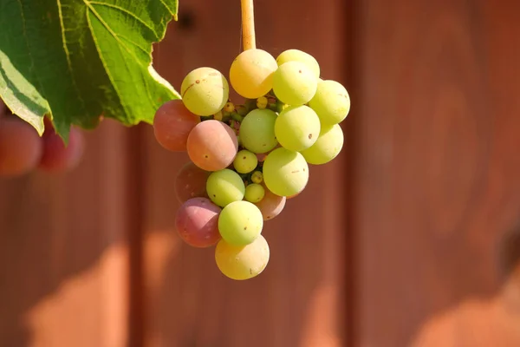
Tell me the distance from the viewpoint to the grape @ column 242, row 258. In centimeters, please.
29.5 cm
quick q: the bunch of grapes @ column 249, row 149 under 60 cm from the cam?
yes
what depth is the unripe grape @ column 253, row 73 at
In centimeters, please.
28.7 cm
